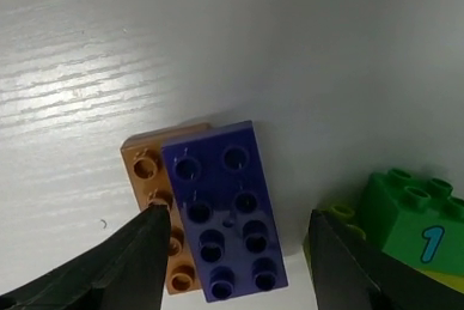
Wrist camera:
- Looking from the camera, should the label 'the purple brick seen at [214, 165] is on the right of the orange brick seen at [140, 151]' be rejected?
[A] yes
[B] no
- B
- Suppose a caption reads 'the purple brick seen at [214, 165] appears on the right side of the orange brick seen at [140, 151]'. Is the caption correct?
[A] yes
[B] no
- A
